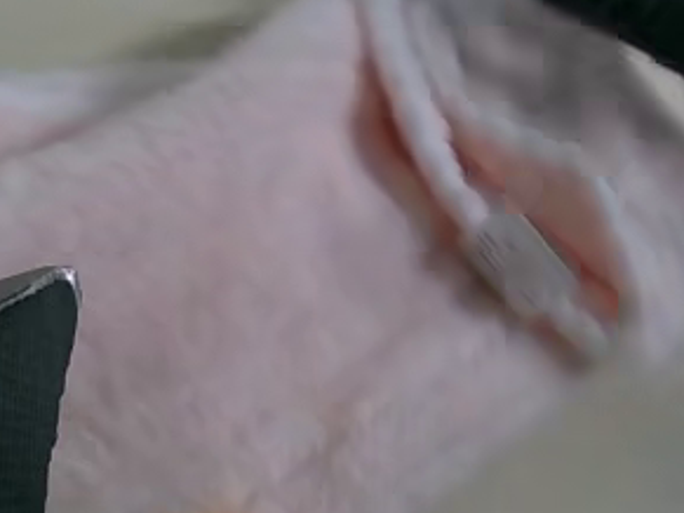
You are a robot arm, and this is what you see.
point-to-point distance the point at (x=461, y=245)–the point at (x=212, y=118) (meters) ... 0.066
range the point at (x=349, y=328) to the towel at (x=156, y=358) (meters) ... 0.044
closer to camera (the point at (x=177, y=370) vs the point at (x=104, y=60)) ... point at (x=177, y=370)
